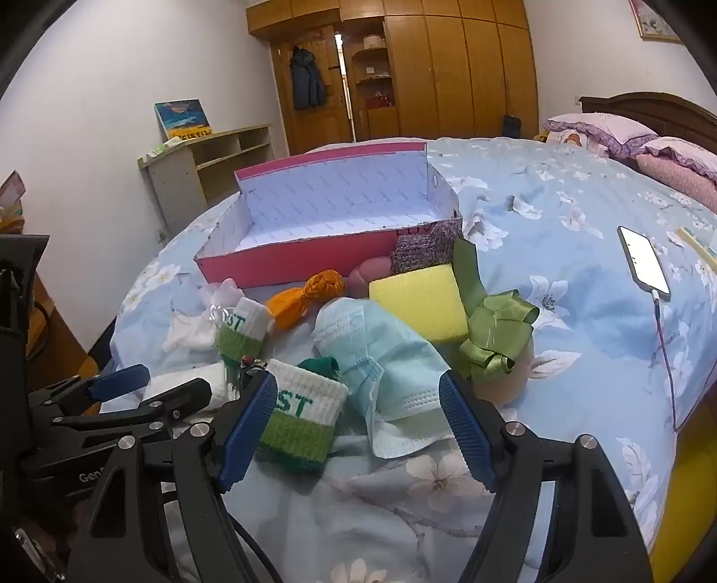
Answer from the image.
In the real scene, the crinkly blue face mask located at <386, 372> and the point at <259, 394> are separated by 7.8 centimeters, point to point.
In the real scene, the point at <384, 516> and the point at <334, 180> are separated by 37.9 centimeters, point to point.
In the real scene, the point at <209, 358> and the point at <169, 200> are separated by 154.7 centimeters, point to point.
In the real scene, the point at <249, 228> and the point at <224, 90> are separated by 244.4 centimeters, point to point.
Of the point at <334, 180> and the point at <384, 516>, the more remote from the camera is the point at <334, 180>.
